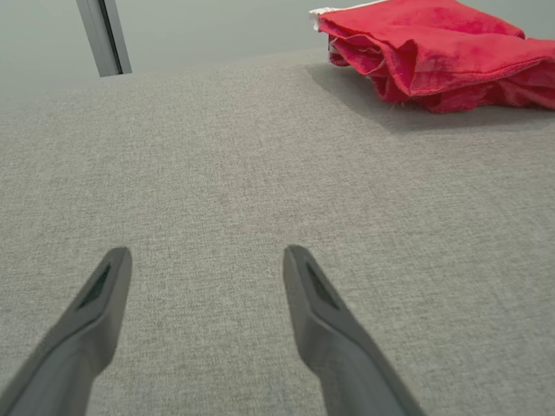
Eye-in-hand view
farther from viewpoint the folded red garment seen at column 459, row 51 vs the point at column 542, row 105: The point at column 542, row 105.
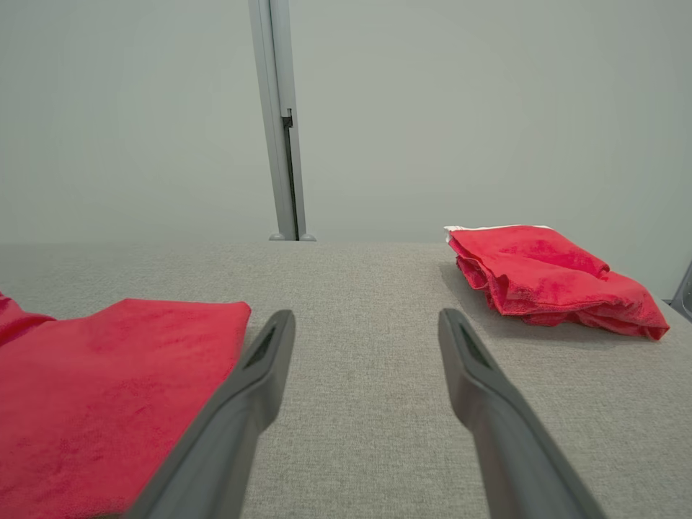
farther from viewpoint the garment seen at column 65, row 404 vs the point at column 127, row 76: The point at column 127, row 76.
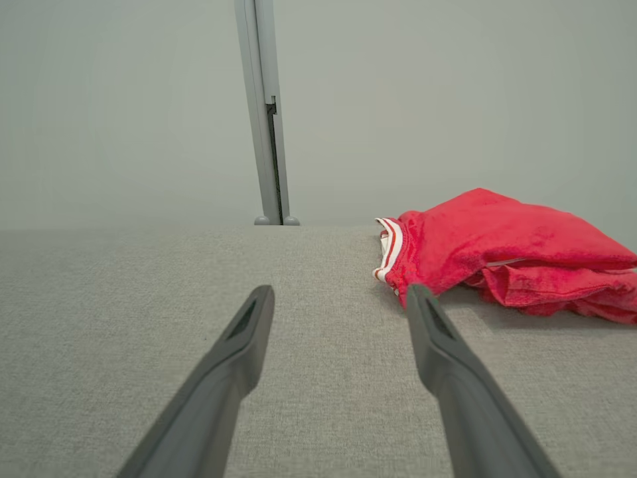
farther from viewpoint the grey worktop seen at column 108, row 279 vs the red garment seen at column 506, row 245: The grey worktop.
